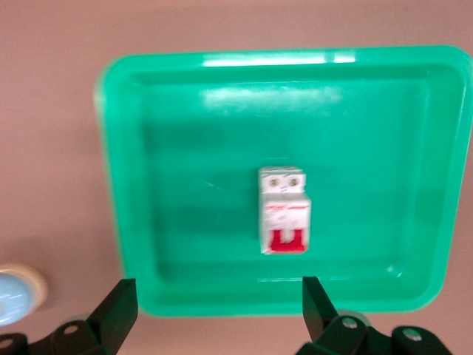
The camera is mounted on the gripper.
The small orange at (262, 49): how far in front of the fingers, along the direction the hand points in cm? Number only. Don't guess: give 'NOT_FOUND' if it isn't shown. NOT_FOUND
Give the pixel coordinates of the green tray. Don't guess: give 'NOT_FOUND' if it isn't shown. (170, 222)
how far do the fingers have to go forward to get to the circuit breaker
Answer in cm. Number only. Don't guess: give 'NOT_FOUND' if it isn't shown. 7.5
